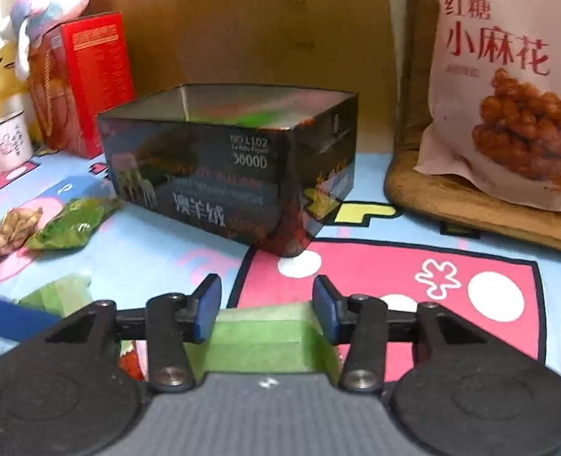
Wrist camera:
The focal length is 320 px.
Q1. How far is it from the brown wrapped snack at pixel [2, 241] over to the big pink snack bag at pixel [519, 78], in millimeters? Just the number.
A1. 441

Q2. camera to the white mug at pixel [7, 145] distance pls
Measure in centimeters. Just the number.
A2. 35.3

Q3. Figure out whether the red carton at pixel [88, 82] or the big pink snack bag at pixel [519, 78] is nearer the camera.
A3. big pink snack bag

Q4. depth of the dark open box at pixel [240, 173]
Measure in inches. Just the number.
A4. 7.1

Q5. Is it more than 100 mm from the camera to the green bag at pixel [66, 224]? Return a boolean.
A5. True

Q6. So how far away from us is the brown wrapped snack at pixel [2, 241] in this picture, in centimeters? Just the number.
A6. 19.3

